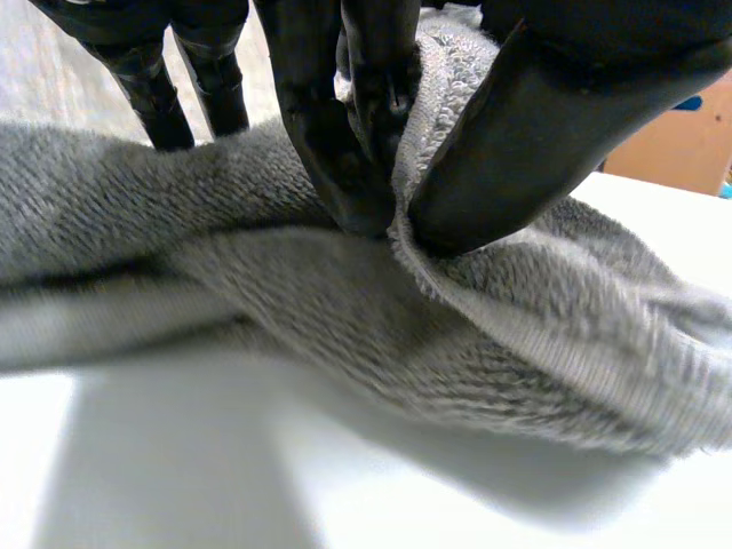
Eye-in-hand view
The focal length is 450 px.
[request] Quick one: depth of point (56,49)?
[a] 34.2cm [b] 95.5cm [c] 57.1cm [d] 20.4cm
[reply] c
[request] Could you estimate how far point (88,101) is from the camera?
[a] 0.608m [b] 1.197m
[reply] a
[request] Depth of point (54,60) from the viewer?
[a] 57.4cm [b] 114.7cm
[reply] a
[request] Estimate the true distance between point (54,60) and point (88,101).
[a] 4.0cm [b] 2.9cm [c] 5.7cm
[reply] c
